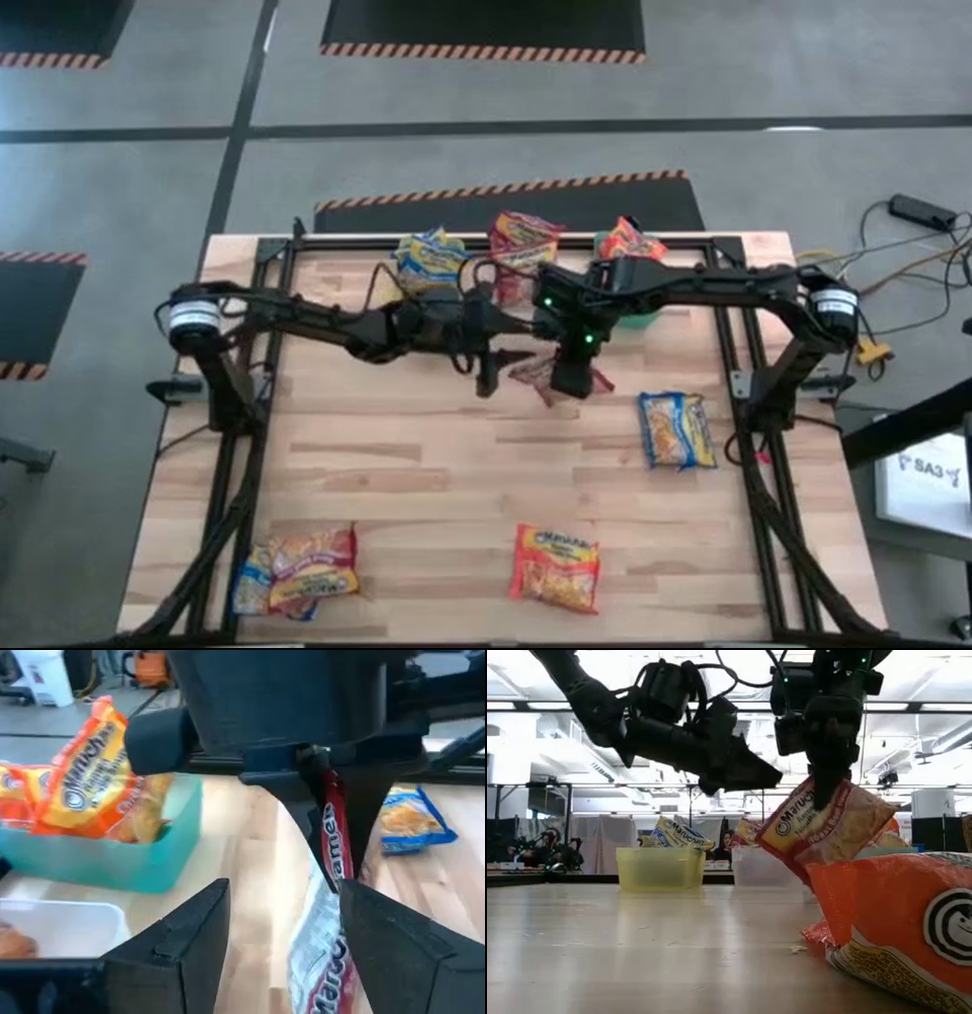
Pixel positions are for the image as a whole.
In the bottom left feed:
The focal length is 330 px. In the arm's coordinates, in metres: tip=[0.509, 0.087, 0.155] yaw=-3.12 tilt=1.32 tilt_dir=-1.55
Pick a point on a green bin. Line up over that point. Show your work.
Green bin: pixel (103, 847)
Going straight down, the gripper lands at: (286, 892)
Offset right in the image ≈ -0.140 m
Offset up in the image ≈ 0.141 m
Image right, in the arm's axes = (cos(yaw), sin(yaw)) = (cos(-3.12), sin(-3.12)) = (-1.000, -0.022)
Image up, in the arm's axes = (-sin(yaw), cos(yaw)) = (0.022, -1.000)
Move = offset right * image right + offset up * image up = -0.140 * (-1.000, -0.022) + 0.141 * (0.022, -1.000) = (0.143, -0.138) m
Target = tip + move = (0.509, 0.087) + (0.143, -0.138) = (0.652, -0.051) m
Length of the move = sqrt(0.143^2 + (-0.138)^2) = 0.199 m
Lined up to begin with (within 0.02 m)? 0.199 >= 0.02, so no
